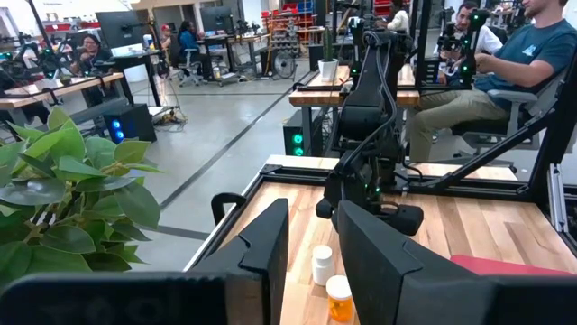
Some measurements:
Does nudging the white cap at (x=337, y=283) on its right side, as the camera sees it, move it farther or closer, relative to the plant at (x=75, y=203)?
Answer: closer
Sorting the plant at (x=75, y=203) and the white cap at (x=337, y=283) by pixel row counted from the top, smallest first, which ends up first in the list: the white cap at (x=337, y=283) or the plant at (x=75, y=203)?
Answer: the plant
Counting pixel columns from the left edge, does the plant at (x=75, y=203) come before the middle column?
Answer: yes
